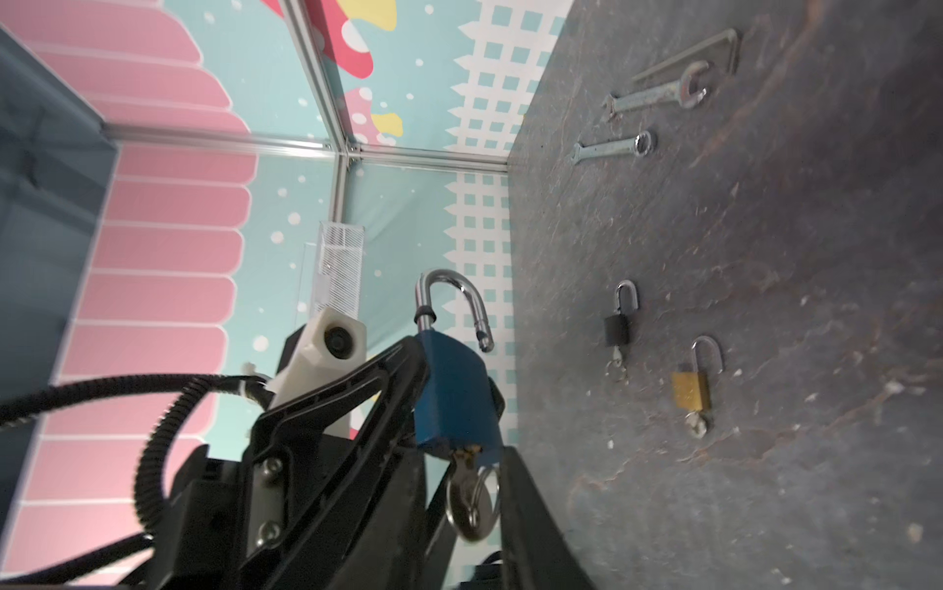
The left-right offset of the small wrench near (612, 145) with respect to the end effector is 0.16 metres right.
The left-right offset of the brass padlock near (690, 391) with respect to the end effector is 0.17 metres right.
The left-right offset of the large wrench near (658, 95) with respect to the end effector is 0.17 metres right.
The left-right offset of the black padlock near (618, 330) with respect to the end effector is 0.16 metres right.
The left-right offset of the bent hex key near (684, 55) with respect to the end effector is 0.18 metres right.
